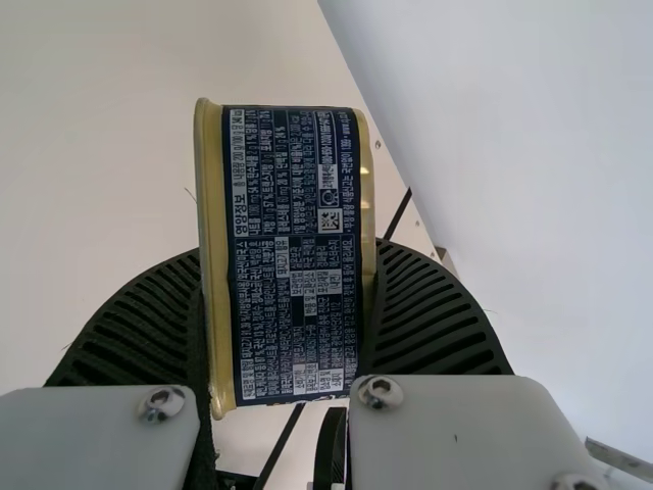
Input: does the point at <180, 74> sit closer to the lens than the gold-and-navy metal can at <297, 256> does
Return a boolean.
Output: false
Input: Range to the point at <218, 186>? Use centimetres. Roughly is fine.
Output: 10
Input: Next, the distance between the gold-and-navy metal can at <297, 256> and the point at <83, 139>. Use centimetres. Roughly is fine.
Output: 36
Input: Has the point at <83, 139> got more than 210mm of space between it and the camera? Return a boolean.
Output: true
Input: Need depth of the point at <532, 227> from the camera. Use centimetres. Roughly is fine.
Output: 81
